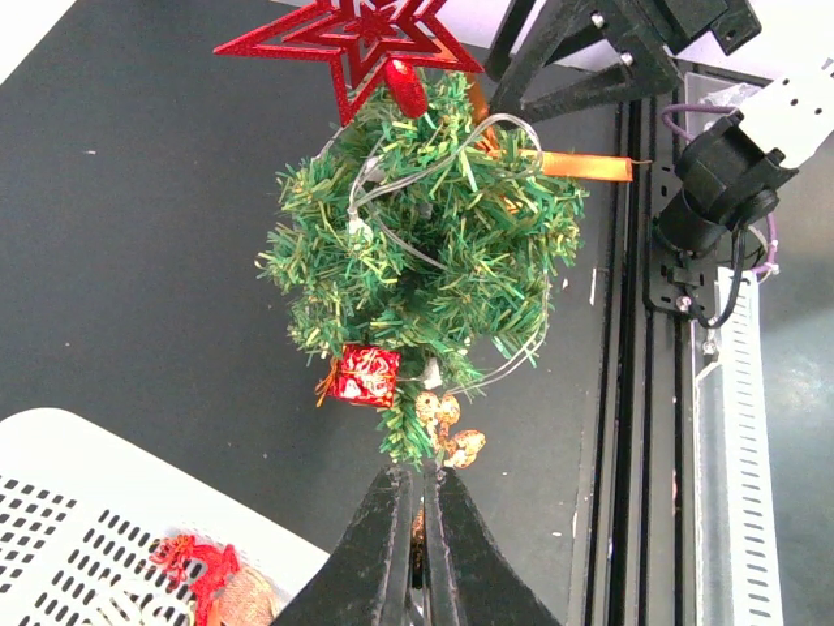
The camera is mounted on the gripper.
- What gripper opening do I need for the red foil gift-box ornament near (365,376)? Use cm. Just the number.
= 3.9
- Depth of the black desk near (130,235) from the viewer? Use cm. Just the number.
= 50.8
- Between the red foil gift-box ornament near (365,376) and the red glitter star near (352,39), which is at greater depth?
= red foil gift-box ornament
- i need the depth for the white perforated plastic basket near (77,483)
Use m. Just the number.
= 0.371
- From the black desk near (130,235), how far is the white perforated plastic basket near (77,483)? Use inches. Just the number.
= 9.8
